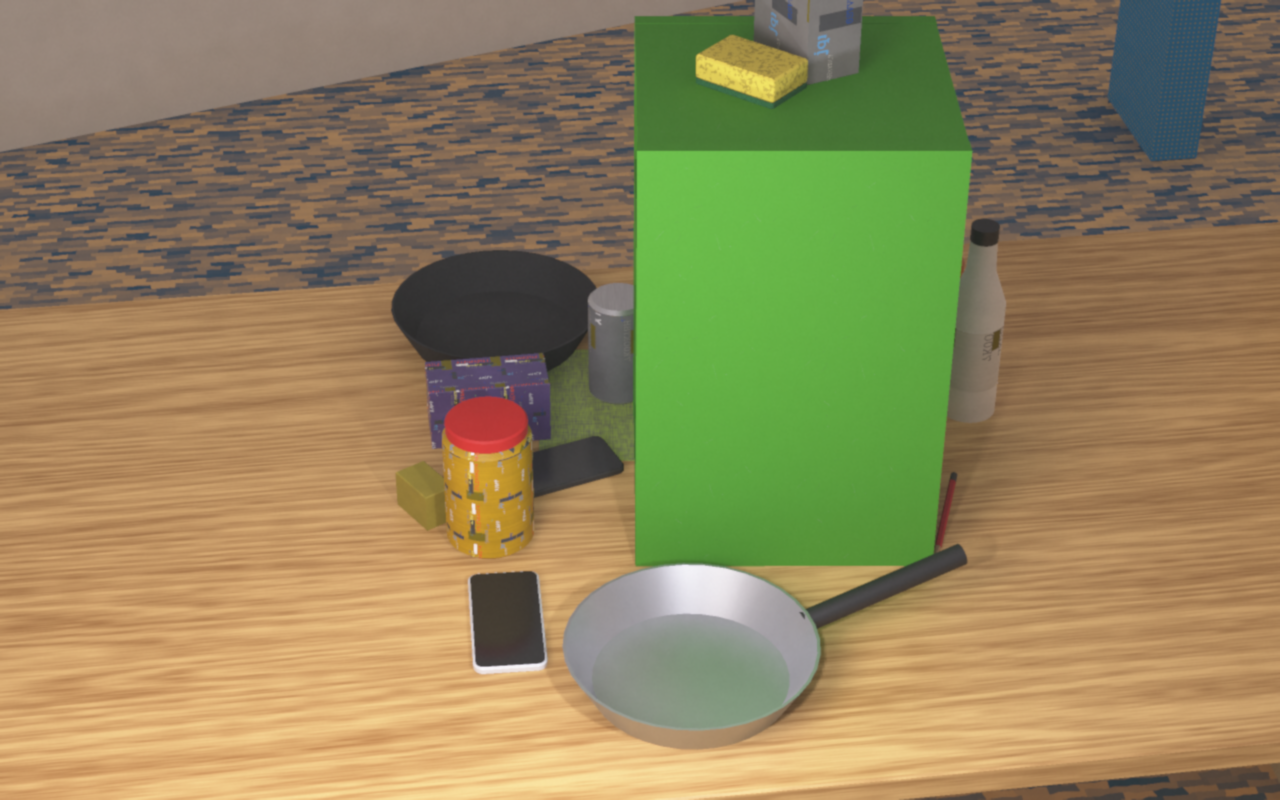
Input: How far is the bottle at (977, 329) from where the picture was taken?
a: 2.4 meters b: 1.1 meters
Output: a
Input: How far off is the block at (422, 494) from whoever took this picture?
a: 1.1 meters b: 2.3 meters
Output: b
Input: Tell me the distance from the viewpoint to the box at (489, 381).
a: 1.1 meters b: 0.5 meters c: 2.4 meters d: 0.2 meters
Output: c
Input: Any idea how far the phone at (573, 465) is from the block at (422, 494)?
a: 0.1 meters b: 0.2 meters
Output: b
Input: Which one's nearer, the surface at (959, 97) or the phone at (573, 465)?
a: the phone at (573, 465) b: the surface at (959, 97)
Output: a
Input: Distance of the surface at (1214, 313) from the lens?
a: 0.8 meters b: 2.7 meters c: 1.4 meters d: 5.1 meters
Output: b
